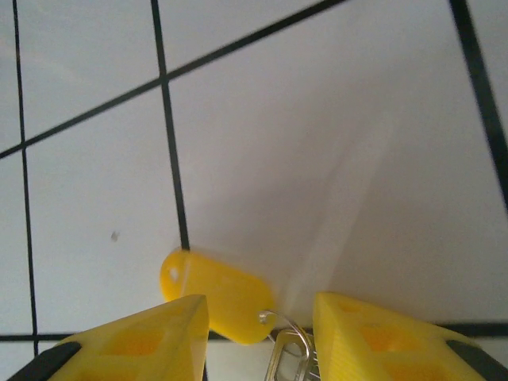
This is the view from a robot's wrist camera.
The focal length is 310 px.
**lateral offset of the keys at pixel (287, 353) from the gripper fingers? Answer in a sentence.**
For the fingers to line up with the keys at pixel (287, 353), the hand should shift 0.9 cm right.

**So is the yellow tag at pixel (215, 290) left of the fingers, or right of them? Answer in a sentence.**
Aligning the TCP with the yellow tag at pixel (215, 290) requires a shift to the left.

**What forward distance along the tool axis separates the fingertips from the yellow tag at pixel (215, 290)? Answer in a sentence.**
The forward distance from the fingertips along the gripper's pointing direction to the yellow tag at pixel (215, 290) is 1.4 cm.

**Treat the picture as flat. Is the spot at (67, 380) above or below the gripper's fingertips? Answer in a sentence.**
The spot at (67, 380) appears below the gripper's fingertips in the picture.

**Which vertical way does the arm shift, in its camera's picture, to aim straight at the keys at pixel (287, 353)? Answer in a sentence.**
For pointing at the keys at pixel (287, 353), the required shift in the wrist image is down.

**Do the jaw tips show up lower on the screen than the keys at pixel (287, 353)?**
No.

